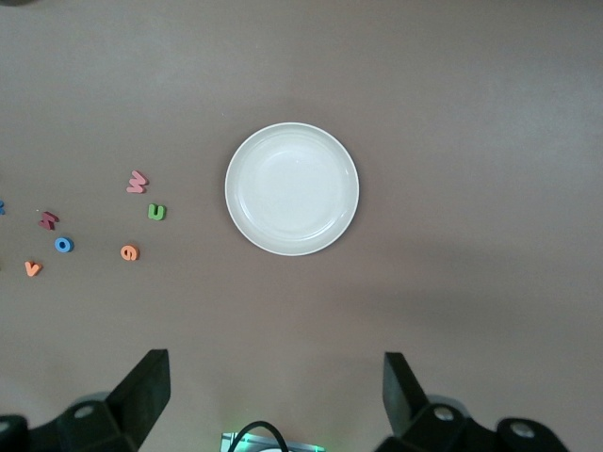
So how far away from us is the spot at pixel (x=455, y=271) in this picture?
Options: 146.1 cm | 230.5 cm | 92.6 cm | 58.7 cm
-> 58.7 cm
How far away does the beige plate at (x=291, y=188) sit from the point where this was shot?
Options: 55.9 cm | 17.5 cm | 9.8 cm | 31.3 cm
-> 55.9 cm
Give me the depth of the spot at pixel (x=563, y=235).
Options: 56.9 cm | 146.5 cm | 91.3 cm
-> 56.9 cm
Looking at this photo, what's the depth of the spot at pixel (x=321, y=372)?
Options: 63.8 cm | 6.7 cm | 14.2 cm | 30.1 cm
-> 63.8 cm
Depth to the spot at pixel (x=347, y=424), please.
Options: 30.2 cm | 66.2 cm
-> 66.2 cm
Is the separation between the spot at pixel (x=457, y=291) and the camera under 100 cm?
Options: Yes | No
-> Yes
